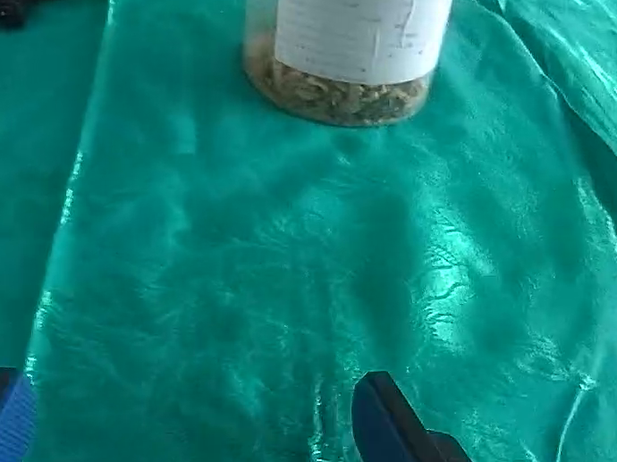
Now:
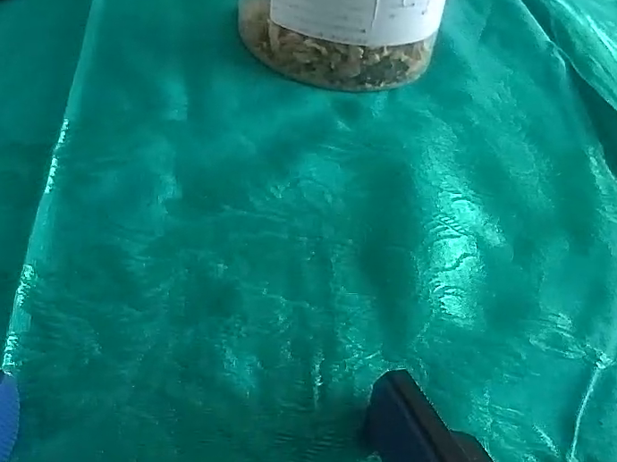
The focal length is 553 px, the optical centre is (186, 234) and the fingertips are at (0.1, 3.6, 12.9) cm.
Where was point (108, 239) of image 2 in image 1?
[123, 267]
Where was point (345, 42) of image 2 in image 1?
[346, 80]
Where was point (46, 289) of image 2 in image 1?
[63, 314]
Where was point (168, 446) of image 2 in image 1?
[180, 461]
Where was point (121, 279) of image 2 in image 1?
[135, 305]
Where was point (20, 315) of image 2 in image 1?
[39, 339]
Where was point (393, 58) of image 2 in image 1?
[391, 95]
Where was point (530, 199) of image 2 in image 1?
[519, 229]
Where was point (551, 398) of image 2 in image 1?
[537, 417]
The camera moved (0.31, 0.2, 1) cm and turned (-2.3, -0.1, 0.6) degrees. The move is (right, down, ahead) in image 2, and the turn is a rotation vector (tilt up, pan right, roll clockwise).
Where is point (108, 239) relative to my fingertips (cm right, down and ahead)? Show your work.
In image 1: (123, 267)
Lens distortion: small
Corrected for the turn = (123, 267) rotated by (2.3, 0.1, -0.6) degrees = (124, 245)
Shift in x = 124 - 108 = 16 px
Pixels from centre = 124 - 186 = -62 px
Depth = (focal length * move right - pixels from centre * move ahead) / shift = (553 * 0.31 - (-62) * 1) / 16 = (171.43 - (-62)) / 16 = 233.43 / 16 = 14.6 cm
Right of the camera = (x - centre x) * depth / focal length = (108 - 186) * 14.6 / 553 = -2.1 cm
Down from the camera = (y - centre y) * depth / focal length = (239 - 234) * 14.6 / 553 = 0.1 cm
Offset = (right, down, depth) - fingertips = (-2.1, 0.1, 14.6) - (0.1, 3.6, 12.9) = (-2.2, -3.5, 1.7) cm
Would the fingertips close on that exact spot? no
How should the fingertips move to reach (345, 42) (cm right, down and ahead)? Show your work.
In image 1: (346, 80)
Lens distortion: too large to triangulate
Depth by eye ≈ 17.2 cm
Right of the camera ≈ 5.3 cm
Down from the camera ≈ -6.4 cm
Offset = (right, down, depth) - fingertips = (5.3, -6.4, 17.2) - (0.1, 3.6, 12.9) = (5.2, -10.0, 4.3) cm
Would the fingertips close on that exact spot? no
